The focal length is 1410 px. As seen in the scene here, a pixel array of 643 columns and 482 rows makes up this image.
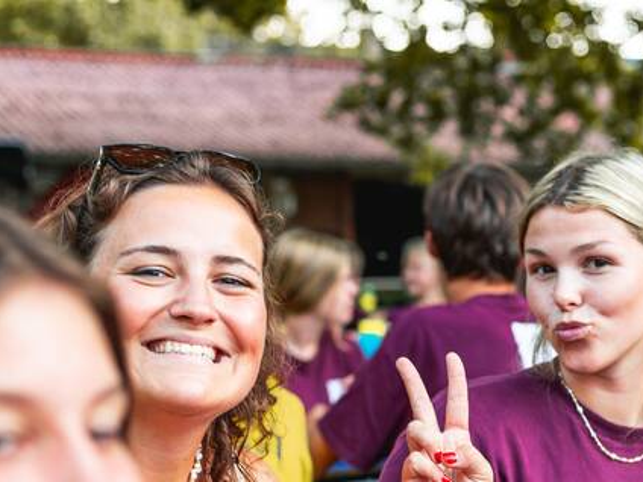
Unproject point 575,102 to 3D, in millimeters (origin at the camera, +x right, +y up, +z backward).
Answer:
(2466, 1348, -13598)

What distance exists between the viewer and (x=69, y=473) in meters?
1.25

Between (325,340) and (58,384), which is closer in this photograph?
(58,384)

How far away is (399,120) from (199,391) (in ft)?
38.1

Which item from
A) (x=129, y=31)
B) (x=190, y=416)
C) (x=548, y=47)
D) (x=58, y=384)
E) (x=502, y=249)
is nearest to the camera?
(x=58, y=384)

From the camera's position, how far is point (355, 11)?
12041mm

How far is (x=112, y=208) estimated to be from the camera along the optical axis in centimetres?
251

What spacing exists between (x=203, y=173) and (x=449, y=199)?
6.56ft

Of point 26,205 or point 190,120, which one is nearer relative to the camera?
point 26,205

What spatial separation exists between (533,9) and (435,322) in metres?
8.98

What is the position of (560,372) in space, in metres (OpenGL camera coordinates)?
(0.50, -0.27, -2.92)

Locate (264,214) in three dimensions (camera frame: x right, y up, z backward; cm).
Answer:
(-11, 5, -263)

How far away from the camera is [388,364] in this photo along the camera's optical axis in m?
4.12

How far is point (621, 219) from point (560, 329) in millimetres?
267

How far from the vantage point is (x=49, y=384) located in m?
1.24

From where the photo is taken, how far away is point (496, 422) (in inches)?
107

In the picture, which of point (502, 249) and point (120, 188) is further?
point (502, 249)

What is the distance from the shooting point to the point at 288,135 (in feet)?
82.9

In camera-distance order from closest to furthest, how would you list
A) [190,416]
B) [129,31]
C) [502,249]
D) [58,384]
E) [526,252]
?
1. [58,384]
2. [190,416]
3. [526,252]
4. [502,249]
5. [129,31]

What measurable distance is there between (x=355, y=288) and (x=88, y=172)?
461cm

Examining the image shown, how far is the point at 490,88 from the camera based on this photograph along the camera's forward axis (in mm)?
13417

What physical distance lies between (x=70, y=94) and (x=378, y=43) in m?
14.9

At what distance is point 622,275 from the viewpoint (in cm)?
291
